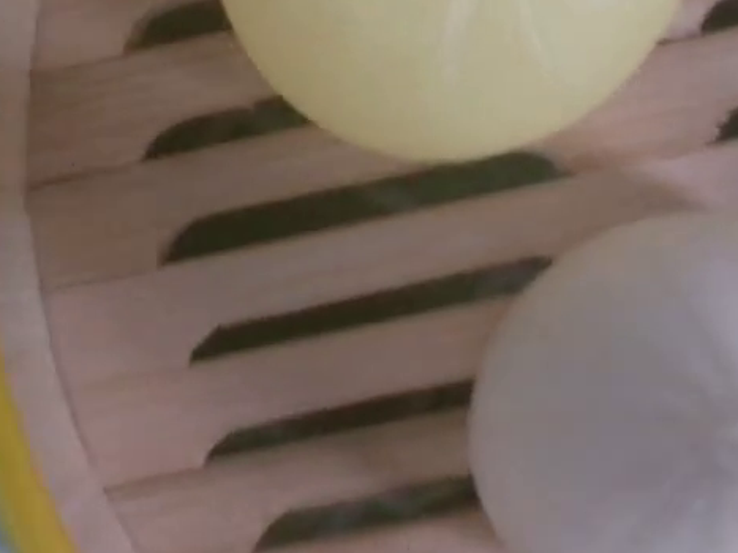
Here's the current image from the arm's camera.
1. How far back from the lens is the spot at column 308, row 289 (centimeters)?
18.8 centimeters
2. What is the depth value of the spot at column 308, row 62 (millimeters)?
159 millimeters
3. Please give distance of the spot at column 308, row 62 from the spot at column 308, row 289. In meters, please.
0.039 meters
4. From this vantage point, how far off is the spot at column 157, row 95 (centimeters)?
18.6 centimeters
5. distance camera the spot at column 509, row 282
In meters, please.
0.188 meters
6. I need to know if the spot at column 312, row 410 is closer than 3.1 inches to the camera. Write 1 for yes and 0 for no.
0
